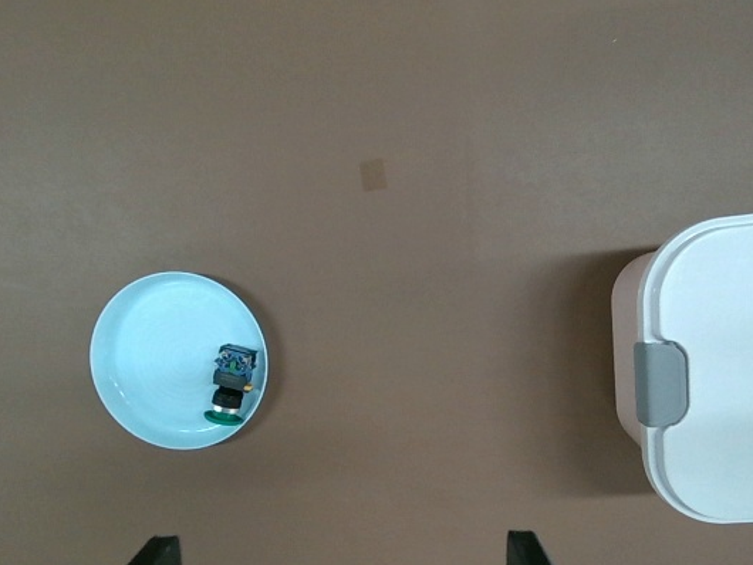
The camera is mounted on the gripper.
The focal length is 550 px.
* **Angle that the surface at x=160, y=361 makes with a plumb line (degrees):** 90
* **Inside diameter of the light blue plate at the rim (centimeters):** 17.4
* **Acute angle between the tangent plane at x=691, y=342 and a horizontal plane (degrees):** 1
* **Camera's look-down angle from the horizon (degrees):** 87
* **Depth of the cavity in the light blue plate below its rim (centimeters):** 1.5
